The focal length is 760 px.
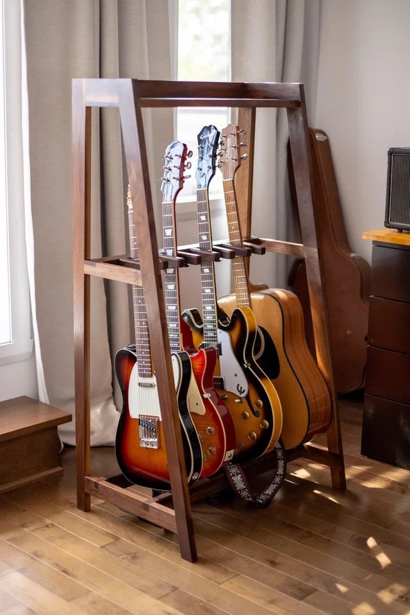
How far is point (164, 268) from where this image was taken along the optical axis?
2088 millimetres

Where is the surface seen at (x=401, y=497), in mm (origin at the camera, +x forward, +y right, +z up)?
(2516, 647, -626)

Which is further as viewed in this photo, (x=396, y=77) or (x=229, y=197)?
(x=396, y=77)

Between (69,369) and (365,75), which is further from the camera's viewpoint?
(365,75)

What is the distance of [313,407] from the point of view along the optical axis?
2453 millimetres

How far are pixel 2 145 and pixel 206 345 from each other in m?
1.03

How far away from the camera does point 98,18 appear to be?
2.68 m

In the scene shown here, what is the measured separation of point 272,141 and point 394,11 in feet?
2.43

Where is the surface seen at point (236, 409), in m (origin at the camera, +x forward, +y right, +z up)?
(2.40, 0.10, -0.32)

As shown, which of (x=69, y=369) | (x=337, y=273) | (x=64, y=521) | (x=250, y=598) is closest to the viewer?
(x=250, y=598)

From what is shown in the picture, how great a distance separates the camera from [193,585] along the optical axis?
2.00 m

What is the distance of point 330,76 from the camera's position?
3516mm

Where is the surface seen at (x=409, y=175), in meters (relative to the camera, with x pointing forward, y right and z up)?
(2.63, 0.71, 0.45)

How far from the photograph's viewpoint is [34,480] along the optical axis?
2.61 m

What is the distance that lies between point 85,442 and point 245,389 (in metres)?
0.52

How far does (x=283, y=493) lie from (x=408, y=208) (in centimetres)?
106

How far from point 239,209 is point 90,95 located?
742 millimetres

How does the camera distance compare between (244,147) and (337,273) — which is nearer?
(244,147)

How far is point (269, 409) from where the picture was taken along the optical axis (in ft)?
7.70

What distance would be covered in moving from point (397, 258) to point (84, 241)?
107 centimetres

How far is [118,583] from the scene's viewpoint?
2.01 m

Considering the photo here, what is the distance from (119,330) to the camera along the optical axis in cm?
295

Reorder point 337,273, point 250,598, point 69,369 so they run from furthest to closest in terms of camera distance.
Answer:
point 337,273
point 69,369
point 250,598
